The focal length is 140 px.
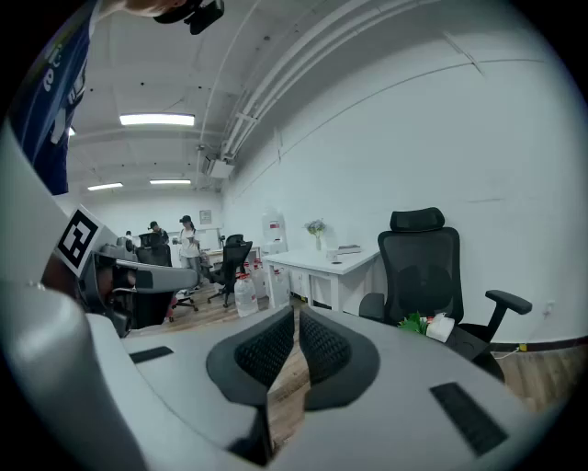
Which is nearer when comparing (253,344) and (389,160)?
(253,344)

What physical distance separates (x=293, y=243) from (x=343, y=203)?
3.136 feet

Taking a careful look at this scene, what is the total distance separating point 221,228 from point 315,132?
5.629 m

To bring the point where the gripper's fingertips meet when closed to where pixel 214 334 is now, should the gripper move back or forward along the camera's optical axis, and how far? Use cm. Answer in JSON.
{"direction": "back", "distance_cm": 5.1}

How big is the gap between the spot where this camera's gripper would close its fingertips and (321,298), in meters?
1.791

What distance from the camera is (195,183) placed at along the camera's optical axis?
14.852ft

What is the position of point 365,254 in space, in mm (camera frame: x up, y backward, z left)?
(-134, -1002, -539)

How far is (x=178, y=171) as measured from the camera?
12.198 ft

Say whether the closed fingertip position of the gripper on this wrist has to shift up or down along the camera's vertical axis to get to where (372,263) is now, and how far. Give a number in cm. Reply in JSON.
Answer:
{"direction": "down", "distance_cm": 17.9}

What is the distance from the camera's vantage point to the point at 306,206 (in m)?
1.740

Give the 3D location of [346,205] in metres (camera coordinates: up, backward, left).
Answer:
(0.308, -1.299, -0.506)

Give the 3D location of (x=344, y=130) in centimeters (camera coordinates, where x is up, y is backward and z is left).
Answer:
(111.2, -119.3, -50.8)

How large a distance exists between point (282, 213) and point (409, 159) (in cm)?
175.9

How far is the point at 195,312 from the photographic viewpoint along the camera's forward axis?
5.572ft

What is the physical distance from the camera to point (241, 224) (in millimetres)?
3862

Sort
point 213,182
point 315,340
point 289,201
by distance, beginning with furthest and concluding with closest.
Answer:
point 213,182
point 289,201
point 315,340

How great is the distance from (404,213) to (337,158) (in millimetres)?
881

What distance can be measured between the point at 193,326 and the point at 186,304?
0.610m

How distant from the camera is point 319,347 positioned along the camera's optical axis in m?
0.076

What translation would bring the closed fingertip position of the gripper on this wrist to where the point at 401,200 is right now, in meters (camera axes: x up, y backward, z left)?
(0.339, -0.797, -0.834)

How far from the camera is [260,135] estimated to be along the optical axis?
2.620 m

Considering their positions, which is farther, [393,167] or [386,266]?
[393,167]

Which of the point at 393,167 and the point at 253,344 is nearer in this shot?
the point at 253,344

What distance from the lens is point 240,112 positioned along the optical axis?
1689 millimetres

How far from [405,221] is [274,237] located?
1710 mm

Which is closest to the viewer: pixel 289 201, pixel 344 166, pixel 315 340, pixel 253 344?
pixel 253 344

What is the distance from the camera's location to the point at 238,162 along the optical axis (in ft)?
12.746
